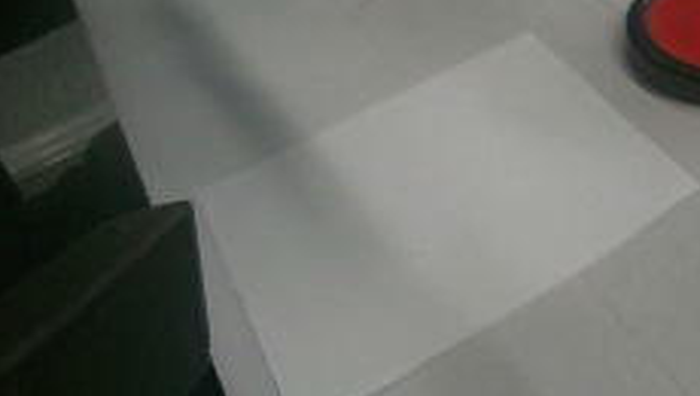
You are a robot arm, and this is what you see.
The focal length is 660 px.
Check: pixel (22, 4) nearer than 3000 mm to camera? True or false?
true
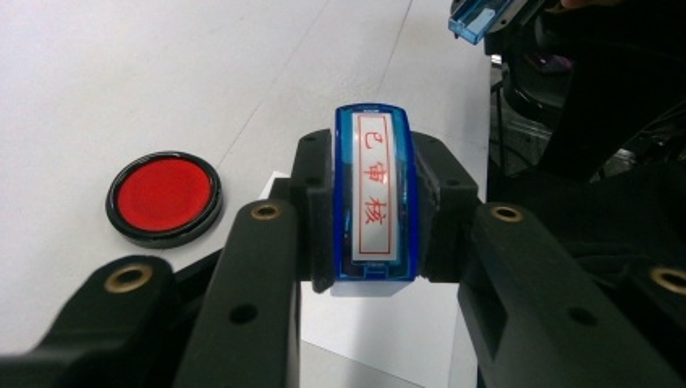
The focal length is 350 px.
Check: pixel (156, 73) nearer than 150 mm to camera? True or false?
false
